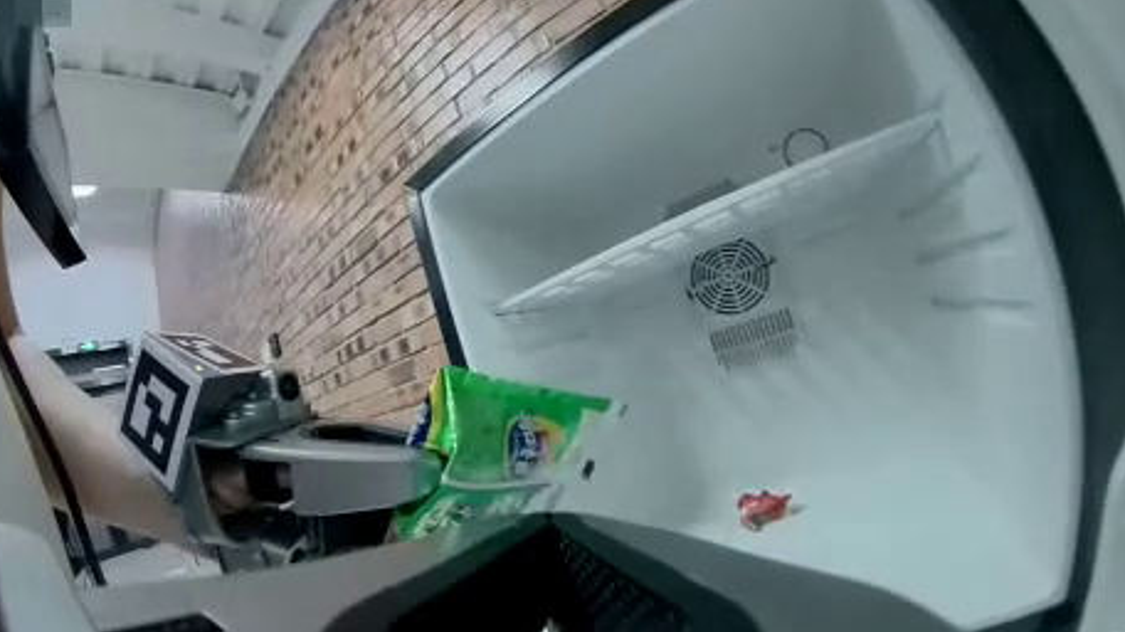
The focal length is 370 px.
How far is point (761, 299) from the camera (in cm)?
34.3
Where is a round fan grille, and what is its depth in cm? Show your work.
Location: (729, 280)
Edges: (689, 277), (768, 277)
Apparent size = 768 - 689 = 79 px
Physical size ≈ 8.0 cm
Depth = focal length * physical size / apparent size = 370 * 8.0 / 79 = 37.5 cm
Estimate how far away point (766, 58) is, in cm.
22.0
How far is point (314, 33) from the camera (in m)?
1.035
